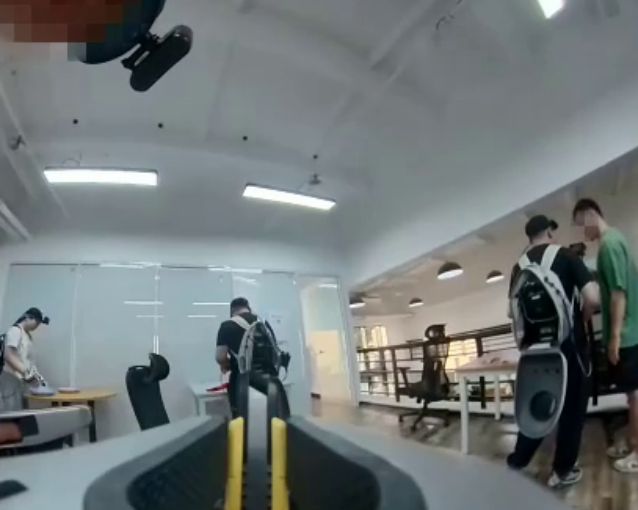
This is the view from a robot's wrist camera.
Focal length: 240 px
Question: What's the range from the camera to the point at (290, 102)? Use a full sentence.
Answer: The depth of the point at (290, 102) is 264.2 cm.

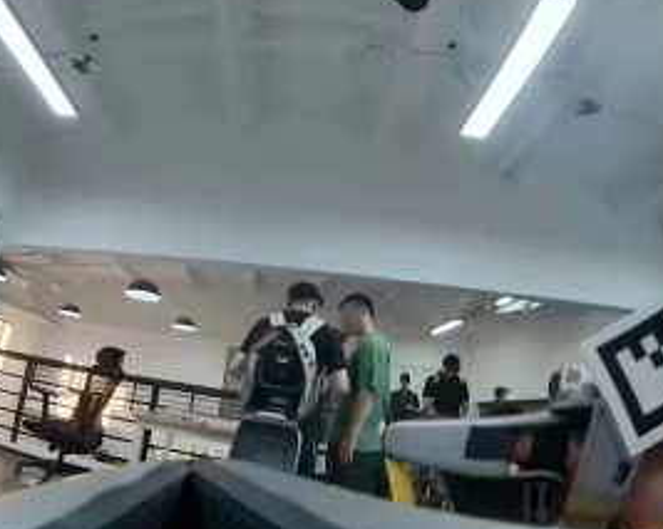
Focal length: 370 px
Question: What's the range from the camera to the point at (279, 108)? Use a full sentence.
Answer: The depth of the point at (279, 108) is 364.8 cm.

